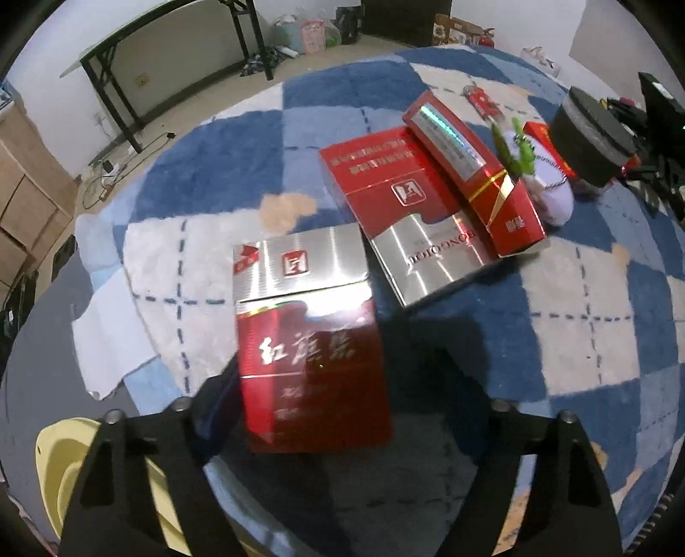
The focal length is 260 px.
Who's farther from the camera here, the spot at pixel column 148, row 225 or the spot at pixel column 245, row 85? The spot at pixel column 245, row 85
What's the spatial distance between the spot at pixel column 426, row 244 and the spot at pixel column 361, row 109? ~13.7 cm
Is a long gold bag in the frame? No
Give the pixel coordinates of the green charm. column 526, row 155
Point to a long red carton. column 471, row 171
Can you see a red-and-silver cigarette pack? Yes
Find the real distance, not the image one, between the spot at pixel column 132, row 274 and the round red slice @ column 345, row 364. This photo doesn't show any round red slice.
